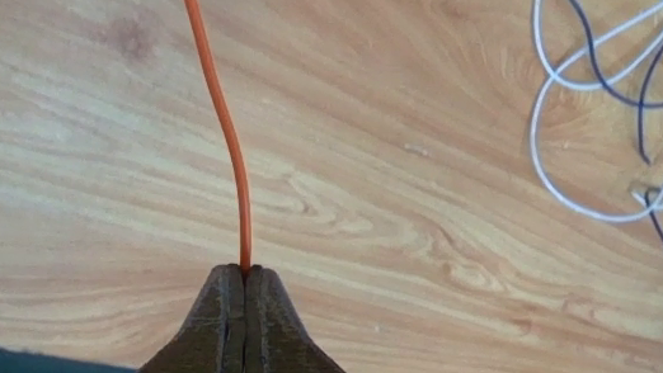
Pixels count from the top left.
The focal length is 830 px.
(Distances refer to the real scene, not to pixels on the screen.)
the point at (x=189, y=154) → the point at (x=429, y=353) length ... 173mm.
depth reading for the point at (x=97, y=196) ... 271mm.
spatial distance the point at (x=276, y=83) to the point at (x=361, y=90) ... 37mm.
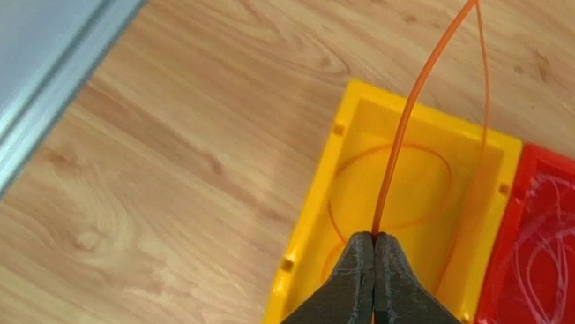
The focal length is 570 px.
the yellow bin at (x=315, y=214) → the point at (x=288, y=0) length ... 193mm.
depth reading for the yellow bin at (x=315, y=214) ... 347mm.
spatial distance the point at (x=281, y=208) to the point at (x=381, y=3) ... 182mm.
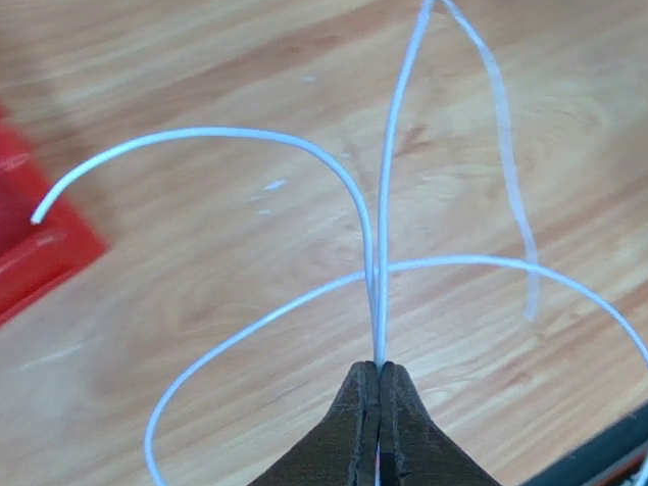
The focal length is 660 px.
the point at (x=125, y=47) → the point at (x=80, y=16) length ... 21mm.
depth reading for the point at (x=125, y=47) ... 310mm.
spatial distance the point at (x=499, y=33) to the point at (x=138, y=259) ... 219mm.
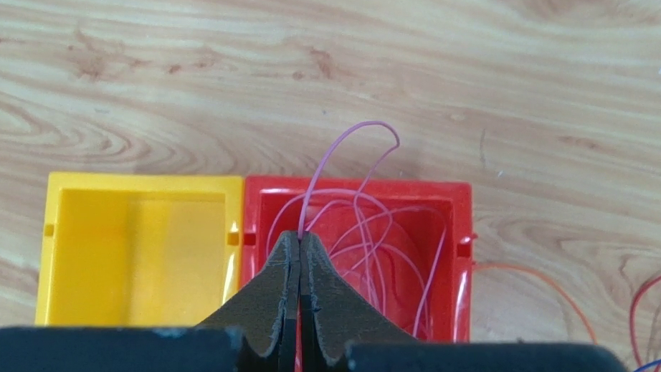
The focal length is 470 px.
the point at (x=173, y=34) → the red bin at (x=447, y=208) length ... 247mm.
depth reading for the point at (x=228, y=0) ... 351mm.
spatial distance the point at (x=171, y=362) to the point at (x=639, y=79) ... 368mm.
